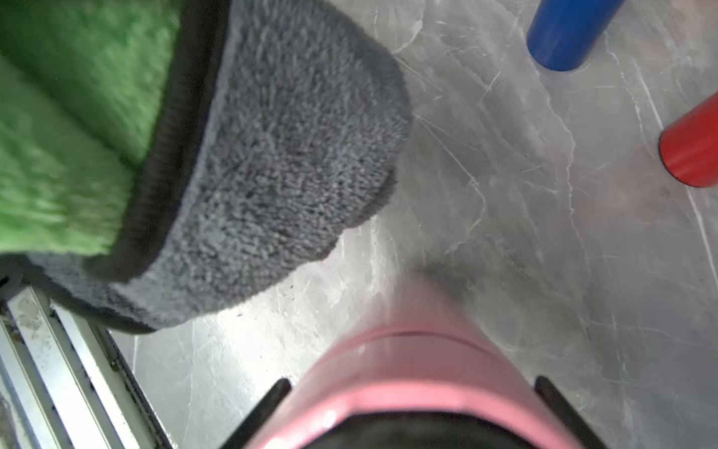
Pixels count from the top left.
Input: At what distance from the camera does the surface at column 474, row 115 appear? Reply in plain English.
Output: The depth is 31.6 cm.
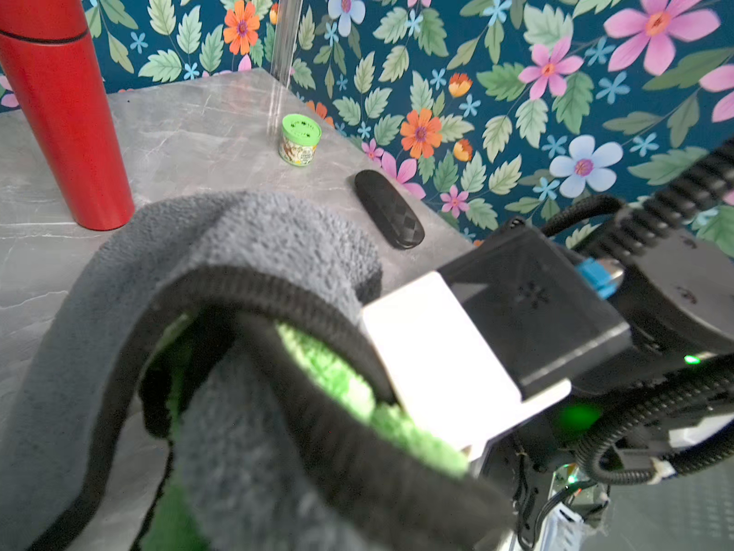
Input: At what distance from the camera does the surface at column 297, row 226 appear? Reply in plain English.
Output: The depth is 6.5 cm.
